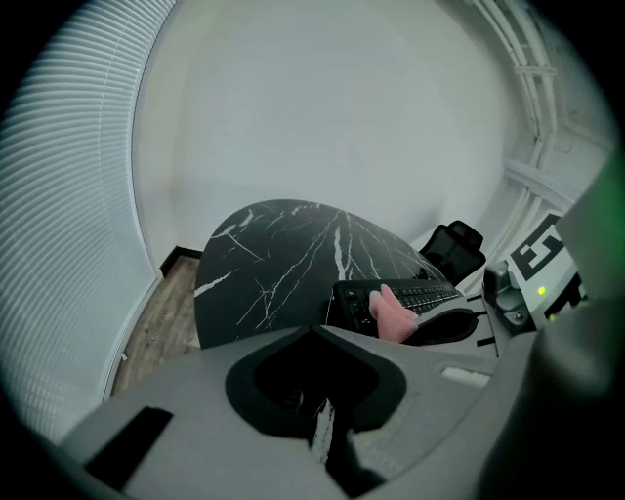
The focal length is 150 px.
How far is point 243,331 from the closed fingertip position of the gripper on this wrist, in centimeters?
8.3

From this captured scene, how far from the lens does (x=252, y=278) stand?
0.19 metres

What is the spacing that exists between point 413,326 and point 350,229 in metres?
0.39

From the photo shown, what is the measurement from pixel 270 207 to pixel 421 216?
122.6 cm

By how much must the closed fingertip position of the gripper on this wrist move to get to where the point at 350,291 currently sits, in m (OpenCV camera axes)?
(0.043, 0.000, 0.078)

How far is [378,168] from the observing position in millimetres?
791

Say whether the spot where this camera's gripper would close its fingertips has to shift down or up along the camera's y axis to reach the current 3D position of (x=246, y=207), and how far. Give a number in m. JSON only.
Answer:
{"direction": "up", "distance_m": 0.164}

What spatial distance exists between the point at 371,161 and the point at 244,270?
0.92m

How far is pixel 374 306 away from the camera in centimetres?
15.9

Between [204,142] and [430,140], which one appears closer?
[204,142]

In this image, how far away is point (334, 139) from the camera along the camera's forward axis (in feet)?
2.21

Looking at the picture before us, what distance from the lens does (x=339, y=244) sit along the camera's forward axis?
1.187 ft

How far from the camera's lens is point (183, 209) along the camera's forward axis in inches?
29.53

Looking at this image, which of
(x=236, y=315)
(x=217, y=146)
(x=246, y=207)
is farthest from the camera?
(x=217, y=146)

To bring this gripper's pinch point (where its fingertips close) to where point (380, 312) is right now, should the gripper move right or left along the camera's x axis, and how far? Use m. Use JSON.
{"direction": "right", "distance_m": 0.067}

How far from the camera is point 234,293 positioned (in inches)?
6.25

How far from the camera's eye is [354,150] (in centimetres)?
71.8

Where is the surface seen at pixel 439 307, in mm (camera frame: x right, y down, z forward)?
(147, 65, 132)

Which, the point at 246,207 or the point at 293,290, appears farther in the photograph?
the point at 246,207

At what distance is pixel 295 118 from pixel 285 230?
68.0cm

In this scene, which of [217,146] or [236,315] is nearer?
[236,315]

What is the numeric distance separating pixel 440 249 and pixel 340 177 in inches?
42.09

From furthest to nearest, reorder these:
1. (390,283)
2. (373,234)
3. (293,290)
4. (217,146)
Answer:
1. (217,146)
2. (373,234)
3. (390,283)
4. (293,290)

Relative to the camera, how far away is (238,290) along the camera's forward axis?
0.16 m

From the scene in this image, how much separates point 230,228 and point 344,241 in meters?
0.27

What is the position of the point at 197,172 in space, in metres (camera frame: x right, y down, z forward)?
(-0.647, -0.447, 0.654)

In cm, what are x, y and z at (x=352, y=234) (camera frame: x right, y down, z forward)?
(12.6, -5.1, 45.1)
